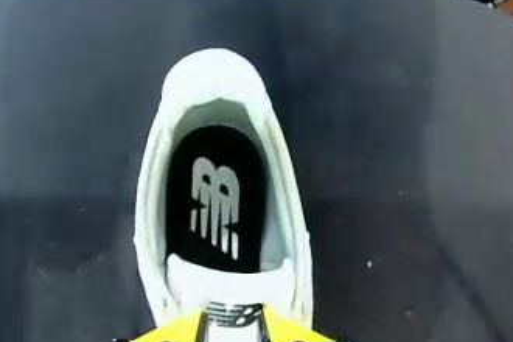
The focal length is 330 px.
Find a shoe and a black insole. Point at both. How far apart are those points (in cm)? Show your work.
Shoe: at (207, 223), depth ≈ 16.1 cm
Black insole: at (216, 181), depth ≈ 16.4 cm
Gap in the image plane ≈ 2.1 cm
Depth gap = 16.4 − 16.1 = 0.3 cm
Distance = √(gap in the image plane² + depth gap²) = √(2.1² + 0.3²) = 2.1 cm
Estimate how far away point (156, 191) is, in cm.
14.5
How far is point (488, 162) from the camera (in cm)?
25.5
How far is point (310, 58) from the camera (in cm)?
28.0
